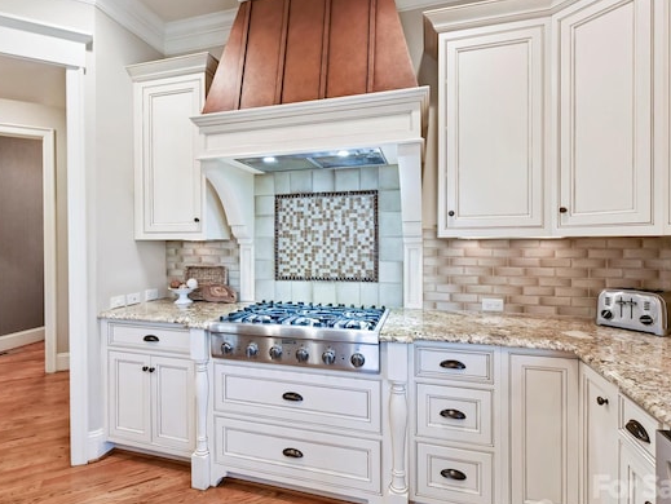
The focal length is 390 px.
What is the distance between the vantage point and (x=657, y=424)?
1.20 m

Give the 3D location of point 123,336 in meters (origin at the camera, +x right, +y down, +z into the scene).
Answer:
(-1.33, 0.53, 2.39)

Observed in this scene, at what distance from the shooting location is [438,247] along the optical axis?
2.47m

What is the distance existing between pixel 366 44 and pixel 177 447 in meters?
2.55

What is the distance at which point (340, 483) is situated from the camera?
6.57 feet

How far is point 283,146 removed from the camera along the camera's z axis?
215 centimetres

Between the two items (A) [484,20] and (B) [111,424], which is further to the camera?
(B) [111,424]

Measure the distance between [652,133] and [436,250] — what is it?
1151 mm

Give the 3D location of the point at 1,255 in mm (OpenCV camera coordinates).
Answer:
(-4218, 40, 4699)

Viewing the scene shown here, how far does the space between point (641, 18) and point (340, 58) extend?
1.33 meters

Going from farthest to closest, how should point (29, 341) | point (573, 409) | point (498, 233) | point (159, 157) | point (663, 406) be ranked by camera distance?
point (29, 341) → point (159, 157) → point (498, 233) → point (573, 409) → point (663, 406)

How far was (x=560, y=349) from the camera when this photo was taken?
1735mm

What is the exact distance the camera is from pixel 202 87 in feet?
8.27

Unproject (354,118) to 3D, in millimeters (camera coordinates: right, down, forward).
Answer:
(97, -700, 2032)

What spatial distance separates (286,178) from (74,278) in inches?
58.8

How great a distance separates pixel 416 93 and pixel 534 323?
1331 millimetres

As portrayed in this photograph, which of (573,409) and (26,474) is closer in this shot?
(573,409)

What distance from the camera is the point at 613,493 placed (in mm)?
1504

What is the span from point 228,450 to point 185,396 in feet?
1.30

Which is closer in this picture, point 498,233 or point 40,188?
point 498,233

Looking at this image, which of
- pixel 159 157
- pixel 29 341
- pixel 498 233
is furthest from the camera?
pixel 29 341

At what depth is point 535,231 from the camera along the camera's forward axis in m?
2.05

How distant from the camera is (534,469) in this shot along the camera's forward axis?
1.84 meters
